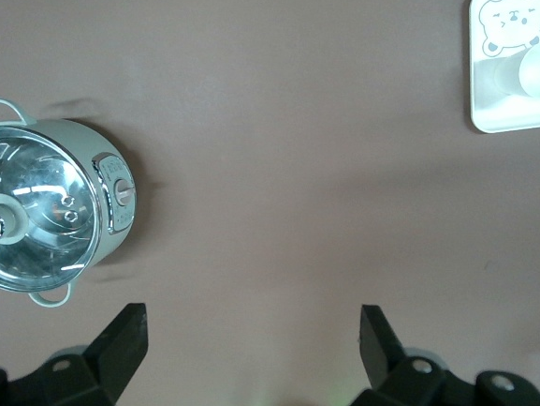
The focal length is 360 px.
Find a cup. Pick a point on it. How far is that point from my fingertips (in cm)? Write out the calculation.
Where the fingertips would meet: pixel (253, 324), depth ≈ 16.4 cm
Cup: pixel (538, 72), depth ≈ 48.1 cm
Forward = object depth - fingertip depth = 48.1 - 16.4 = 31.7 cm
Right of the fingertips ≈ 36.1 cm
Down from the fingertips ≈ -21.5 cm
Distance = √(forward² + right² + down²) = √(31.7² + 36.1² + (-21.5)²) = 52.6 cm
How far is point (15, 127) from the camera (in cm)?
47.9
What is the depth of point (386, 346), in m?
0.117
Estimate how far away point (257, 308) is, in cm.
67.0
